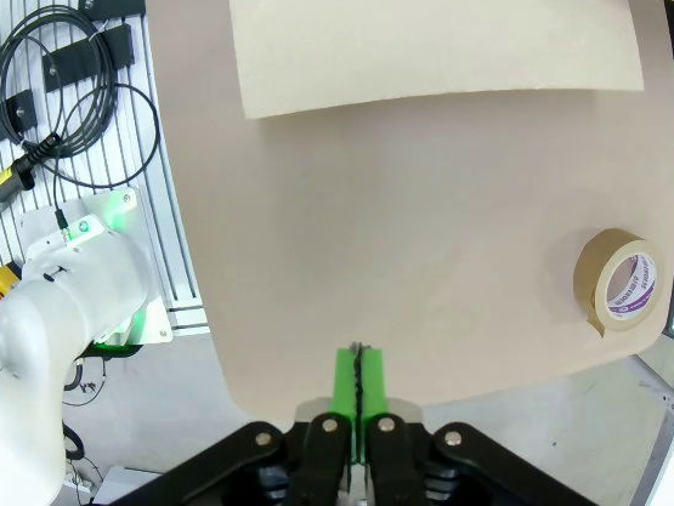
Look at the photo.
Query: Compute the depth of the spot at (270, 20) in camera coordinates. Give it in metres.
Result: About 0.279 metres from the camera.
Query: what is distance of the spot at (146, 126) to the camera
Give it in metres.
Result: 0.543 metres.
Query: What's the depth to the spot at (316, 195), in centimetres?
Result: Somewhere near 42.6 centimetres.
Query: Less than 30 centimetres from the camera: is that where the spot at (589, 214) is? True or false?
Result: false
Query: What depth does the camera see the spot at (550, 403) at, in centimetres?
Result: That's 161.4 centimetres.
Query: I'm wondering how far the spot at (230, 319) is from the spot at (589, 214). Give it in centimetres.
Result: It's about 42.3 centimetres.
